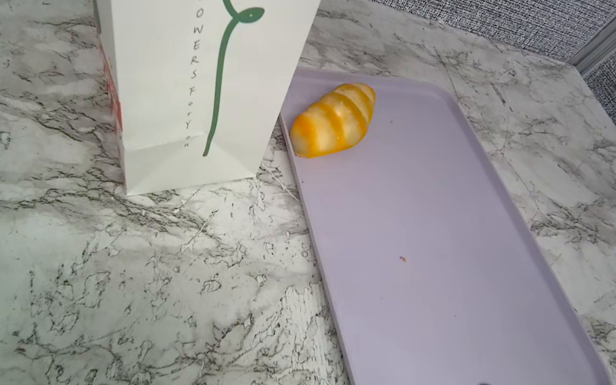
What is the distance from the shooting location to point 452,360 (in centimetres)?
30.8

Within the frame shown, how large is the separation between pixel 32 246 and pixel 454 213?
0.383 meters

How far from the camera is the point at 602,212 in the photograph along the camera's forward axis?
523 mm

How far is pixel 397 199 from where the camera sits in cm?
37.9

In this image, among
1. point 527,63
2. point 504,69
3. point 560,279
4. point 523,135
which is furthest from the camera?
point 527,63

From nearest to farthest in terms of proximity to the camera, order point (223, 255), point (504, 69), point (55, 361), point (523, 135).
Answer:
1. point (55, 361)
2. point (223, 255)
3. point (523, 135)
4. point (504, 69)

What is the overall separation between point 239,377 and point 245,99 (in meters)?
0.178

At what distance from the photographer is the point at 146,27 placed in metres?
0.177

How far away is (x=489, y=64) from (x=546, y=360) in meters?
0.457

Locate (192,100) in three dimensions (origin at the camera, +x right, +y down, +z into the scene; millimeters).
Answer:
(-74, -55, 229)

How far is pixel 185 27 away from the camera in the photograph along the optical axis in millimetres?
188

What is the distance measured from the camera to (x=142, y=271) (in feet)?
0.827

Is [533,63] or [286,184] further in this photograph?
[533,63]

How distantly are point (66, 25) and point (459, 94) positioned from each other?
496mm

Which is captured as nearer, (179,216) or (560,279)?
(179,216)

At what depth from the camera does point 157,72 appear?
0.201 metres

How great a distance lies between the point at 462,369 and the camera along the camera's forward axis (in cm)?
30.8

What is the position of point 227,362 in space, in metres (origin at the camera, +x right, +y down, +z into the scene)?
(-0.056, 0.110, 0.244)

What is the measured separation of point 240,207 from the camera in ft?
1.012

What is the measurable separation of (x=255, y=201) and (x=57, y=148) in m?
0.161

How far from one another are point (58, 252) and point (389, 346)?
254mm

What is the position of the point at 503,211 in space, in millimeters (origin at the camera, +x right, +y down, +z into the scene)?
(226, 21, 433)

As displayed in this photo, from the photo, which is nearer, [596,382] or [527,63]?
[596,382]
